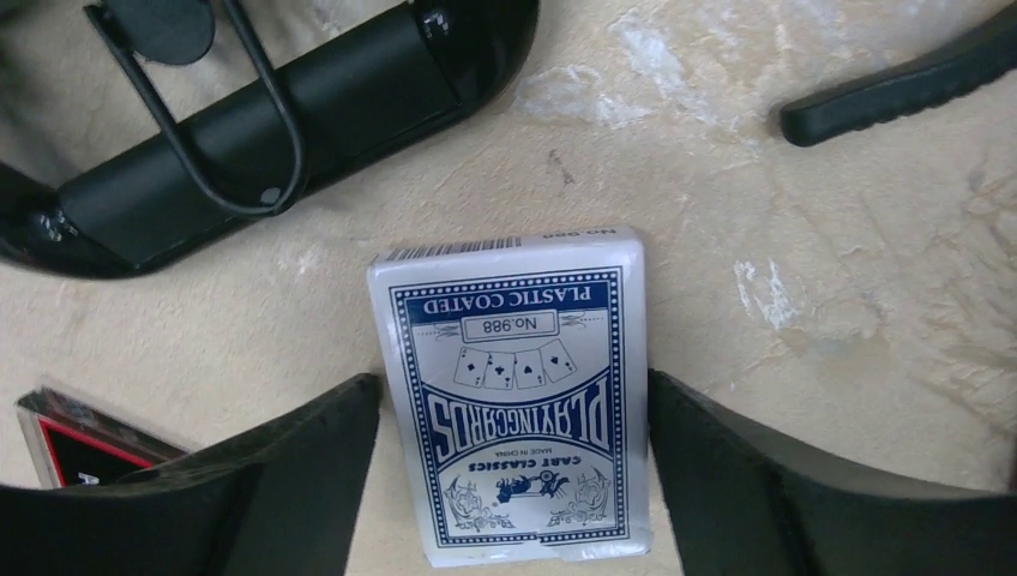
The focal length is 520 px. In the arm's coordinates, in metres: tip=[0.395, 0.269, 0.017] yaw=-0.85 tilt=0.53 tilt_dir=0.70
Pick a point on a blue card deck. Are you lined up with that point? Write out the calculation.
Blue card deck: at (513, 330)
Where the gripper would land: (511, 387)
Gap right in the image ≈ 0.001 m
Gap up in the image ≈ 0.023 m
Image right, in the arm's axes = (cos(yaw), sin(yaw)) = (cos(-0.85), sin(-0.85)) = (0.660, -0.751)
Image up, in the arm's axes = (-sin(yaw), cos(yaw)) = (0.751, 0.660)
Move = gap right * image right + gap up * image up = 0.001 * (0.660, -0.751) + 0.023 * (0.751, 0.660) = (0.018, 0.014) m
Goal = tip + move = (0.395, 0.269) + (0.018, 0.014) = (0.413, 0.283) m
Distance to move = sqrt(0.018^2 + 0.014^2) = 0.023 m
Lined up (within 0.02 m)? 0.023 >= 0.02, so no
